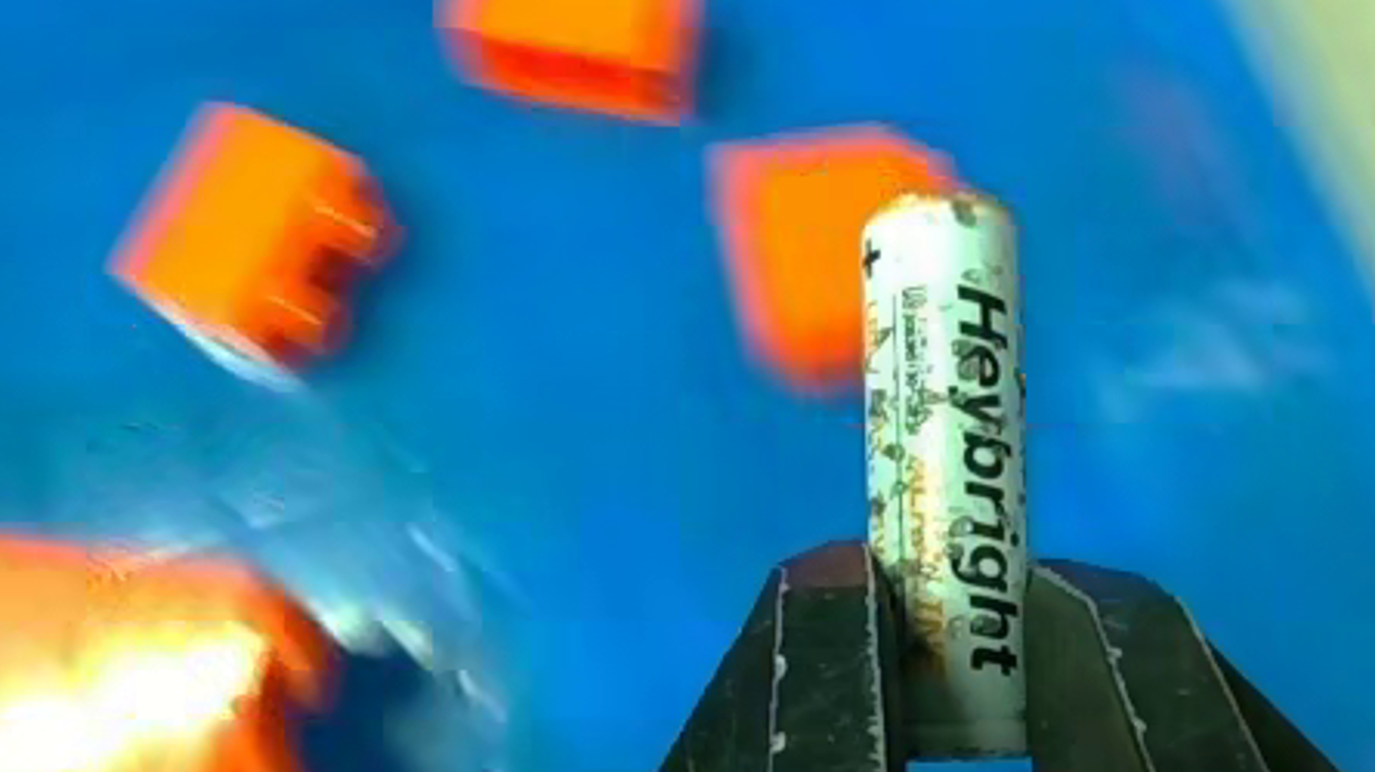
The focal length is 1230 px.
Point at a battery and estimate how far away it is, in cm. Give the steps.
Location: (943, 291)
Edges: (939, 196), (954, 758)
Apparent size = √((954 − 939)² + (758 − 196)²) = 562 px
Real size ≈ 4.9 cm
Distance = focal length × real size / apparent size = 1230 × 4.9 / 562 = 10.7 cm
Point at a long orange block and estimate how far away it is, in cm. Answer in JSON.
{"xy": [78, 687], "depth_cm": 13.5}
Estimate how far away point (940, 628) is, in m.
0.10
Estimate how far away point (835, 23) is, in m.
0.20
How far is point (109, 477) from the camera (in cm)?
16.8
